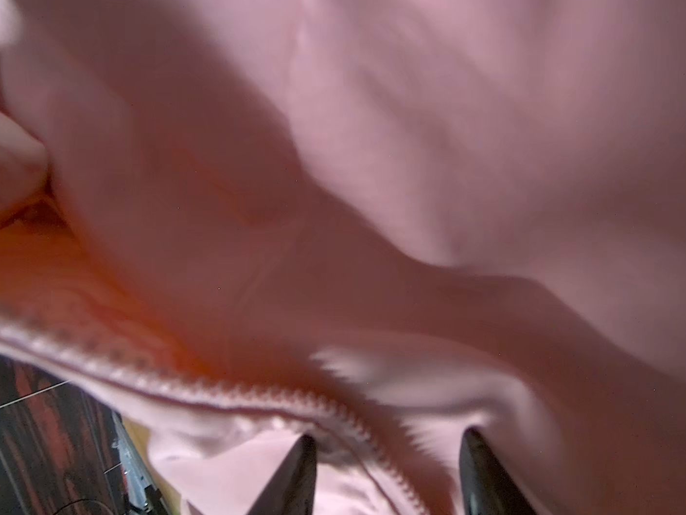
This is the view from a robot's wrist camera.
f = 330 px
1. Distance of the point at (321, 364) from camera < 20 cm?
Yes.
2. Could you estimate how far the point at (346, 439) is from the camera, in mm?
88 mm.
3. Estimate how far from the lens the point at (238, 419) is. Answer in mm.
96 mm.
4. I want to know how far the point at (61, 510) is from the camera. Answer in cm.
70.6 cm.
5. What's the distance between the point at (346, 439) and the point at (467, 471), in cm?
3.3 cm.
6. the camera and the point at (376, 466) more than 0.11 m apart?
No.
